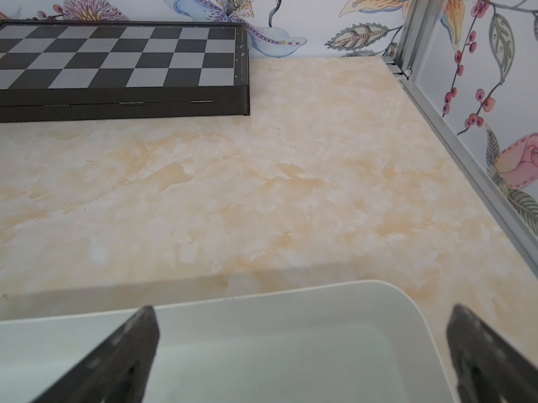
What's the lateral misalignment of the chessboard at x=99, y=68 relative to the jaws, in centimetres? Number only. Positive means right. -22.4
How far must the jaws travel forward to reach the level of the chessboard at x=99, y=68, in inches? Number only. 10.4
